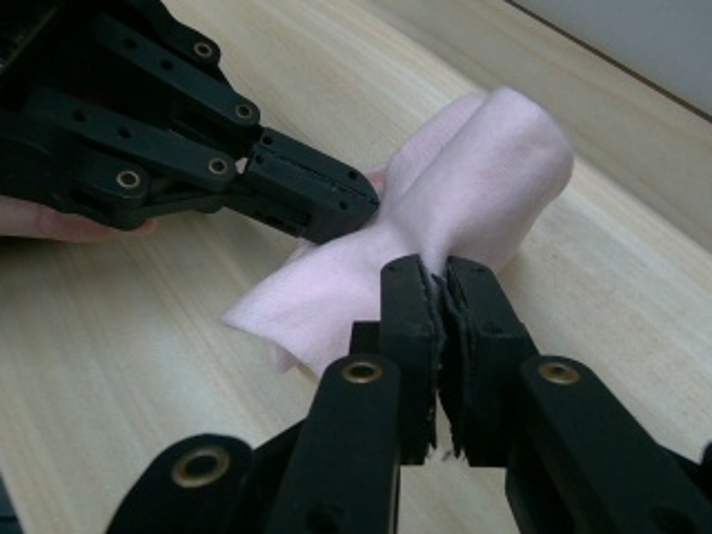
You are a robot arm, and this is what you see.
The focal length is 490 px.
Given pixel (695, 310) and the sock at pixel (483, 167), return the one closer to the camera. The sock at pixel (483, 167)
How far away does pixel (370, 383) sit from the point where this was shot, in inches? 2.5 inches
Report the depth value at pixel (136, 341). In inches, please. 7.1 inches
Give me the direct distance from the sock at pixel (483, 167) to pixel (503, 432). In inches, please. 1.9 inches
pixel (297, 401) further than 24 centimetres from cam No
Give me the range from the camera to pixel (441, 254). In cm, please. 9.3 centimetres
